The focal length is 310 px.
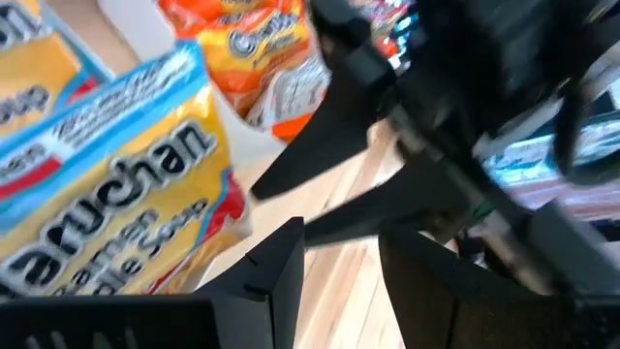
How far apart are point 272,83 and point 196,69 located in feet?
0.516

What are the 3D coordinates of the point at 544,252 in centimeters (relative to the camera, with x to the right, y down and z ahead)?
(7.9, 2.5, 10.6)

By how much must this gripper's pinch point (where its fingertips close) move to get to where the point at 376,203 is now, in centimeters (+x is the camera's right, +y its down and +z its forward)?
(1.6, -0.8, 2.3)

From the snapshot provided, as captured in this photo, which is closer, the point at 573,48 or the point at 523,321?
the point at 523,321

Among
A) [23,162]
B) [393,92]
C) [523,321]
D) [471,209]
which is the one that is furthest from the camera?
[393,92]

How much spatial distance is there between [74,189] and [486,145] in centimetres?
15.1

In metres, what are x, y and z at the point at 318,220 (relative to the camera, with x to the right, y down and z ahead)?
(0.002, 0.019, 0.137)

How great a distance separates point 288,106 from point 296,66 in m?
0.079

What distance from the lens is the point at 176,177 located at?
0.362 ft

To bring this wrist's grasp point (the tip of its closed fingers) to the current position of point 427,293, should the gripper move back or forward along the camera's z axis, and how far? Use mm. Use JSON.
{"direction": "back", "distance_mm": 39}

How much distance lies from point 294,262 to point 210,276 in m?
0.201

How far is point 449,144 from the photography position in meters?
0.136

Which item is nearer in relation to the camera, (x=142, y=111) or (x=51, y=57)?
(x=142, y=111)

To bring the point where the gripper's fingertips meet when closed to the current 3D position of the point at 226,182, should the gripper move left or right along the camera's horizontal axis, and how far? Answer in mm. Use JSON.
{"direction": "left", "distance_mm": 45}

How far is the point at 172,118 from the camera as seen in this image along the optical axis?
103 mm

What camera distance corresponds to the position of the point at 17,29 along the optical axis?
0.384ft

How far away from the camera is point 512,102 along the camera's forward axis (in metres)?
0.124

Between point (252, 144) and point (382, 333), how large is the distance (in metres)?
0.340

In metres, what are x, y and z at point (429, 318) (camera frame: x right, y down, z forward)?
(0.026, 0.032, 0.070)

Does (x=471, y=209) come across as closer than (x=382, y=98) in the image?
Yes

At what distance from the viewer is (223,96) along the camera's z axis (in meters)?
0.244

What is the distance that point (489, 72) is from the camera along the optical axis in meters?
0.124

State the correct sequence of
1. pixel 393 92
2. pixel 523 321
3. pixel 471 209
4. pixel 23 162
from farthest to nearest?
pixel 393 92 > pixel 471 209 > pixel 23 162 > pixel 523 321

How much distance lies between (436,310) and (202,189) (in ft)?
0.294

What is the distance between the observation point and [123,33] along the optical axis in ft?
0.771

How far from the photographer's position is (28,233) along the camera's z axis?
0.084m

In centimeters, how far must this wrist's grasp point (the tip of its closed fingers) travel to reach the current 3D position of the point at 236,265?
4.7
